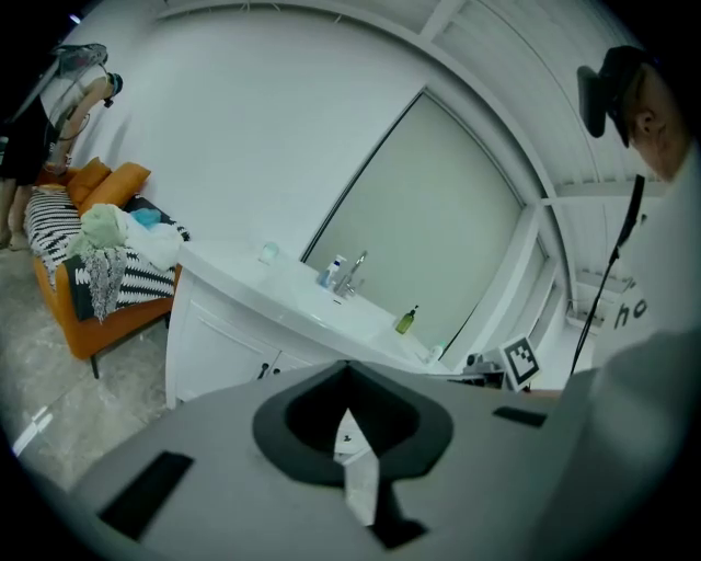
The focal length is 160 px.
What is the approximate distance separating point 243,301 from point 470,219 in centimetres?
160.1

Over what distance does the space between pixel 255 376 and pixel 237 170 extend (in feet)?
3.158

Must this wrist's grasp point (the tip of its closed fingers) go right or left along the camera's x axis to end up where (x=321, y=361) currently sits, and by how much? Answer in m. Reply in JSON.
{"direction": "left", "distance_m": 0.083}

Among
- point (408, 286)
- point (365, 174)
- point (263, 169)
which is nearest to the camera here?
point (263, 169)

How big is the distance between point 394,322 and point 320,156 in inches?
40.43

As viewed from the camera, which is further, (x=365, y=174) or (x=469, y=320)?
(x=469, y=320)

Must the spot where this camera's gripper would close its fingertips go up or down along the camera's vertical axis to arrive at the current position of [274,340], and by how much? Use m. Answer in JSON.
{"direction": "down", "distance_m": 0.108}

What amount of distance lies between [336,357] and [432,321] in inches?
45.79

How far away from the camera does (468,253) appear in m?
1.218

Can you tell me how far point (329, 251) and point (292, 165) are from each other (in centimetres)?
53.3

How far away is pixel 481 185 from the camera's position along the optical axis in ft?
3.610

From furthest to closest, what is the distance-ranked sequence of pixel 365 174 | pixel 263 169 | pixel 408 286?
pixel 408 286
pixel 365 174
pixel 263 169

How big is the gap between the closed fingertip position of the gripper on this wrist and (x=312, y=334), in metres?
0.305

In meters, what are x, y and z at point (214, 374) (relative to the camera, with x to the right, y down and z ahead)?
(-0.432, 0.304, 0.403)

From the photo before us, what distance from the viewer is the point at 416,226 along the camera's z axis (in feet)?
3.570

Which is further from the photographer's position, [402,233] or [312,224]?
[402,233]

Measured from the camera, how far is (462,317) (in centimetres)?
137.7

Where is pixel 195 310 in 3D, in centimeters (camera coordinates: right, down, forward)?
(-41.9, 8.4, 35.4)

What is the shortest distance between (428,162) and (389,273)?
887mm

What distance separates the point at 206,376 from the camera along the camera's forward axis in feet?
1.313

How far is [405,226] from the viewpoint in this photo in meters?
1.075

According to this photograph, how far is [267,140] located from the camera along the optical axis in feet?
2.204

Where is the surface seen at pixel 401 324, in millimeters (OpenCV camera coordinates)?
(306, 257, 903)

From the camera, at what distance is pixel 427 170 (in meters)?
1.008

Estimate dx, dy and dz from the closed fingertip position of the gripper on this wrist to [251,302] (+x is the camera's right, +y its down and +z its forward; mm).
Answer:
(-232, 0, 240)

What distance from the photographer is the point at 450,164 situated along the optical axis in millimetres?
1022

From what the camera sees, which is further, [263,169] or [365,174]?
[365,174]
